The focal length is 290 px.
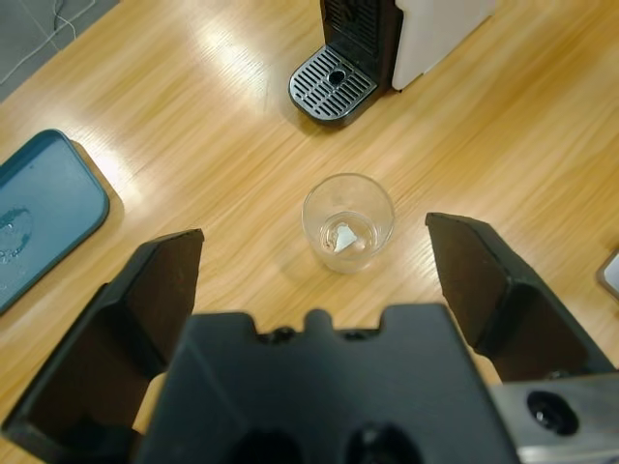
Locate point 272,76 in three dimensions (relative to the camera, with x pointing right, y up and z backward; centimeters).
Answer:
(-5.4, 21.6, -35.6)

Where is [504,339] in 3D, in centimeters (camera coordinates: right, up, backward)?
(5.3, -2.5, -8.1)

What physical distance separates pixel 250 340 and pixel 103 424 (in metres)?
0.05

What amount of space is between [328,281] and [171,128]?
27.2cm

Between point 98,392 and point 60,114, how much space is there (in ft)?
1.57

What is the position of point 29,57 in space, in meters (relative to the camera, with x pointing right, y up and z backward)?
(-1.546, 1.043, -1.460)

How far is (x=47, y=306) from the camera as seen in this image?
320mm

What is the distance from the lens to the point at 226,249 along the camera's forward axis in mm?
314

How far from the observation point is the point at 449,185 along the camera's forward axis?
30.4 cm

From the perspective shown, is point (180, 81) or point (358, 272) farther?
point (180, 81)

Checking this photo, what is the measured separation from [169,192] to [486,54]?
15.97 inches

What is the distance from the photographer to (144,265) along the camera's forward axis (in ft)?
0.27

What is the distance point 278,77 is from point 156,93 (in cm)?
16.0

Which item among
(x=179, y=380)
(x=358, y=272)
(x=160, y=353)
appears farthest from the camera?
(x=358, y=272)

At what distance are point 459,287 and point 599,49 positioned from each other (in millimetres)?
441

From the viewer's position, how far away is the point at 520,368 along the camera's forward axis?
0.249 ft

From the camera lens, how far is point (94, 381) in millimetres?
66

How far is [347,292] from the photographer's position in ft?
0.95

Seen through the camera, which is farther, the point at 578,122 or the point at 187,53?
the point at 187,53

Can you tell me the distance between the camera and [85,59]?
395 mm

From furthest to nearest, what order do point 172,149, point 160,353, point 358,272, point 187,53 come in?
point 187,53, point 172,149, point 358,272, point 160,353

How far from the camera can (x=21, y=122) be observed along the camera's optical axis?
383 mm
